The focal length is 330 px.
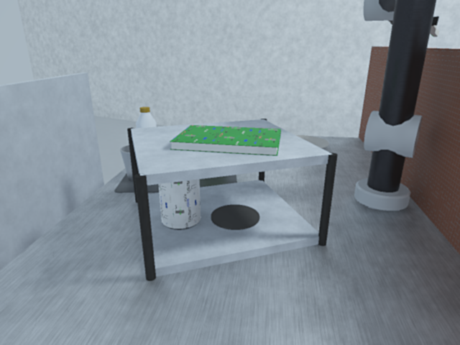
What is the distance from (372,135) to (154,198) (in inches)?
18.84

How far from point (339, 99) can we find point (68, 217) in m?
2.73

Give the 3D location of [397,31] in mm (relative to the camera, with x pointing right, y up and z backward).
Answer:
(305, 255, -601)

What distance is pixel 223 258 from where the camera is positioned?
53.4cm

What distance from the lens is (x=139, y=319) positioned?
0.43 meters

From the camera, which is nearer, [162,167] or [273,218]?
[162,167]

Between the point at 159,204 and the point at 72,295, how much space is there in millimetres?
264

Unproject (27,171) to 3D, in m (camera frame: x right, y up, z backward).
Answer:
(-0.624, 0.003, -1.021)

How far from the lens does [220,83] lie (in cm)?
348.3

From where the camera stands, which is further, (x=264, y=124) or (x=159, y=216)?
(x=264, y=124)

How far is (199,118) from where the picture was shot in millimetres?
3754

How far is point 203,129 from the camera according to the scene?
61.9cm

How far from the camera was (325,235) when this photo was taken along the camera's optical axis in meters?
0.58

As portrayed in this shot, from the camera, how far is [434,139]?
2.194 ft

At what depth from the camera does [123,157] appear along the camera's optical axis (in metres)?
0.82

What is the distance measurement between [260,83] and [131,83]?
173.3cm

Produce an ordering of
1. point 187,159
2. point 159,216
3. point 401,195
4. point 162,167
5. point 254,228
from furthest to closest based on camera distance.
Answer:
1. point 401,195
2. point 159,216
3. point 254,228
4. point 187,159
5. point 162,167
